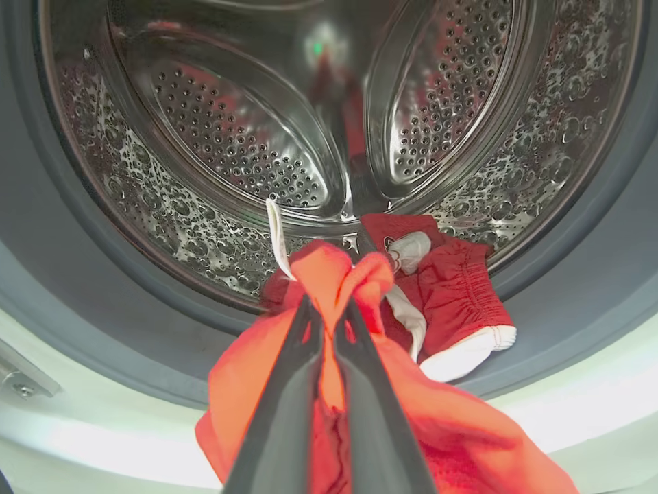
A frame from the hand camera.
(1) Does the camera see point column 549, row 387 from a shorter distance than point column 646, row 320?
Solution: No
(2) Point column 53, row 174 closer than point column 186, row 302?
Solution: Yes
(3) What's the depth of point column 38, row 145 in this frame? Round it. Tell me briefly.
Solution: 6 inches or so.
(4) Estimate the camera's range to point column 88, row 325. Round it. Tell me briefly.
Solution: Somewhere near 6 inches.
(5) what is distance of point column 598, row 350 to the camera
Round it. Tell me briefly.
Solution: 6 inches from the camera.
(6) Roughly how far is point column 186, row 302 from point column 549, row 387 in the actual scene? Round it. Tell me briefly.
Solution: 9 inches or so.
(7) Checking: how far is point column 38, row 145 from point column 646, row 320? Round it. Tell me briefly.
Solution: I get 11 inches.
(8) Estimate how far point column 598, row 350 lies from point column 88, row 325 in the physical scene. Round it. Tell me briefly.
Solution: Roughly 9 inches in a straight line.
